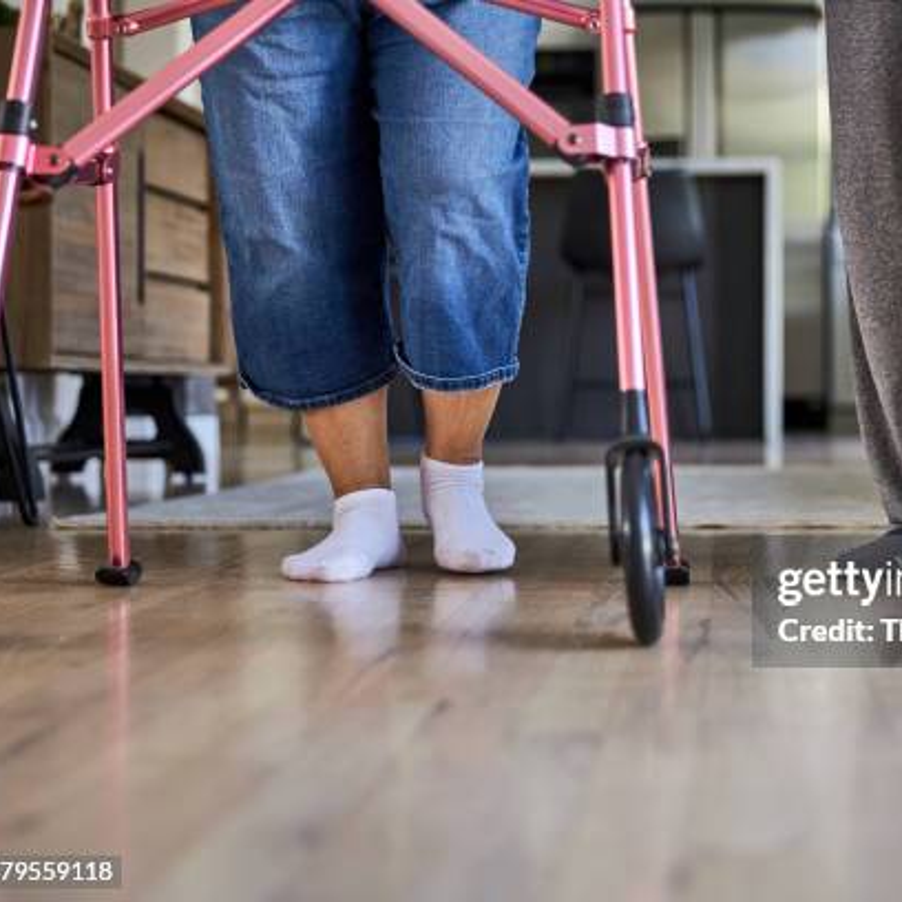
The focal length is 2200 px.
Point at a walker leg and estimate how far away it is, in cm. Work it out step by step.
Pixel: (653, 341)
Opposite edges: (631, 23), (675, 584)
Apparent span = sqrt((675 - 631)^2 + (584 - 23)^2) = 563 px
True span: about 58.8 cm
Depth = focal length * true span / apparent span = 2200 * 58.8 / 563 = 229.8 cm
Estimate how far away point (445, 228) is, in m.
2.373
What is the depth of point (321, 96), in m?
2.385
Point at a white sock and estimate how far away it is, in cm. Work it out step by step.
Pixel: (352, 540)
Opposite edges: (288, 578), (394, 509)
Apparent span = sqrt((394 - 288)^2 + (578 - 509)^2) = 126 px
True span: about 14.3 cm
Depth = focal length * true span / apparent span = 2200 * 14.3 / 126 = 249.7 cm
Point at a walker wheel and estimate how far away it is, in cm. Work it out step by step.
Pixel: (642, 549)
Opposite edges: (635, 452), (648, 644)
Apparent span = sqrt((648 - 635)^2 + (644 - 452)^2) = 192 px
True span: about 16.7 cm
Depth = focal length * true span / apparent span = 2200 * 16.7 / 192 = 191.4 cm
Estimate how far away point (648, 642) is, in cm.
197.2
